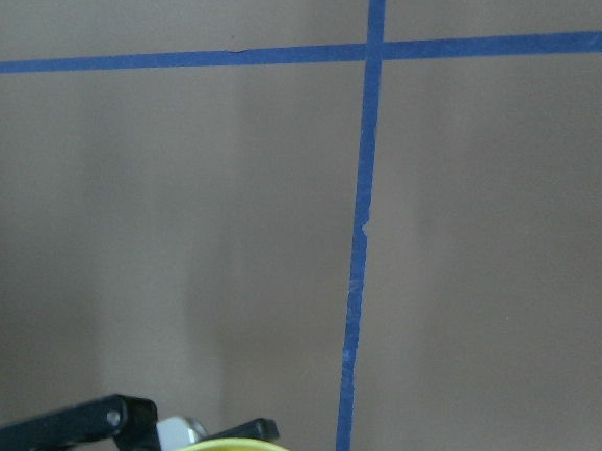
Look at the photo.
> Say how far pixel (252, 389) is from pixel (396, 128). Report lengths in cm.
Just about 20.5 centimetres.
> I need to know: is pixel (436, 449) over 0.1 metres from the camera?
Yes
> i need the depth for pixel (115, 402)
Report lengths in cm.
The depth is 19.3 centimetres.
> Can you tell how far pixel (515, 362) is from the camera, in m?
It's 0.263 metres away.
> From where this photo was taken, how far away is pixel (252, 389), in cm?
34.2 centimetres, roughly.
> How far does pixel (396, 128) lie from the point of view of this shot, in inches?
Its depth is about 10.8 inches.
